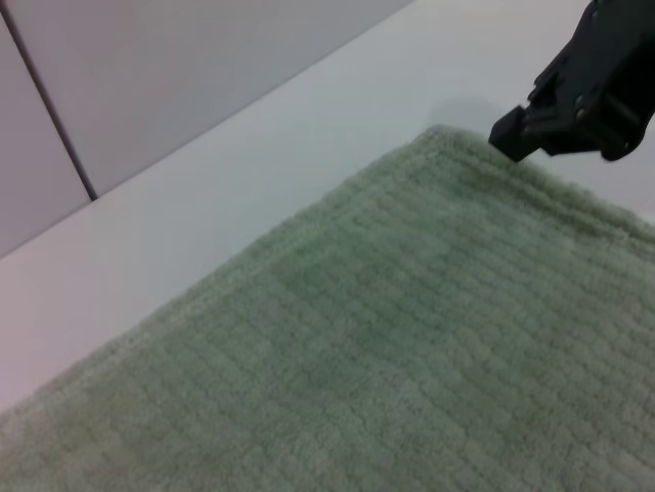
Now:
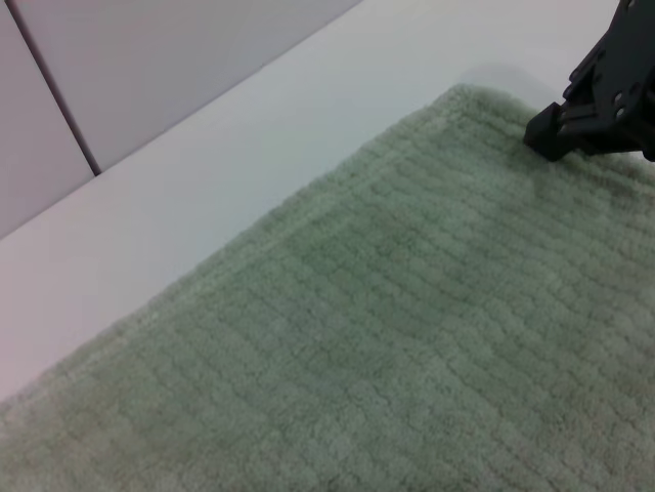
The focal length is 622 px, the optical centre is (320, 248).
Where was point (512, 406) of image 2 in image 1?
[477, 427]
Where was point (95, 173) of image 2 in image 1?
[92, 198]
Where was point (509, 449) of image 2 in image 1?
[474, 467]
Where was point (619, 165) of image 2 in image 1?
[583, 203]
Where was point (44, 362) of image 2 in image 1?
[39, 378]
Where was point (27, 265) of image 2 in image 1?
[24, 285]
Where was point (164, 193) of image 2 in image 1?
[157, 219]
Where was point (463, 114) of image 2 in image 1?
[440, 152]
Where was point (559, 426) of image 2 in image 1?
[520, 447]
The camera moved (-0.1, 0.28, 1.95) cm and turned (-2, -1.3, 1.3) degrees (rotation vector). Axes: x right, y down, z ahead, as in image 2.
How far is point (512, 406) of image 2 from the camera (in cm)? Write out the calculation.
In image 1: (477, 427)
Lens distortion: small
Without the rotation = (477, 427) rotated by (2, 1.3, -1.3) degrees = (494, 401)
Disparity in x = 494 - 512 = -18 px
Pixels from centre = 494 - 320 = 174 px
Depth = (focal length · move right - pixels from centre · move ahead) / disparity = (622 · (-0.1) - 174 · 1.95) / (-18) = (-62.2 - 339.3) / (-18) = -401.5 / (-18) = 22.3 cm
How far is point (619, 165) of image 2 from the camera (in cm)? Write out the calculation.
In image 1: (583, 203)
Lens distortion: small
Without the rotation = (583, 203) rotated by (2, 1.3, -1.3) degrees = (599, 174)
Disparity in x = 599 - 619 = -20 px
Pixels from centre = 599 - 320 = 279 px
Depth = (focal length · move right - pixels from centre · move ahead) / disparity = (622 · (-0.1) - 279 · 1.95) / (-20) = (-62.2 - 544.05) / (-20) = -606.25 / (-20) = 30.3 cm
